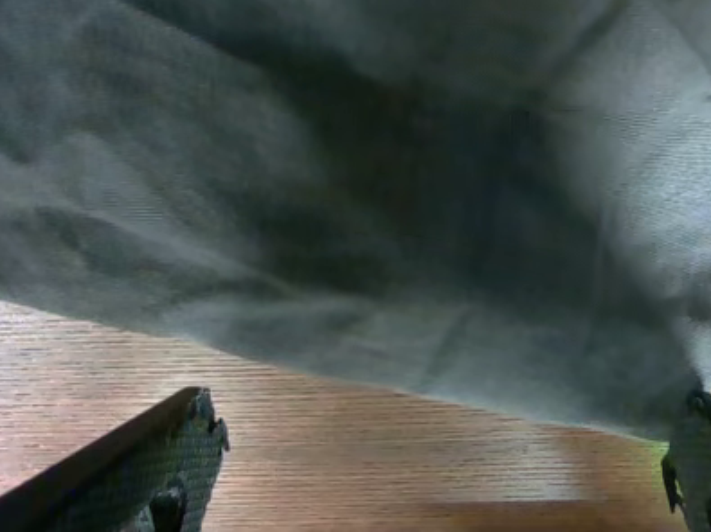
(1) Are my finger tips less than 8 centimeters off from the grey cloth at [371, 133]? True or false?
Solution: true
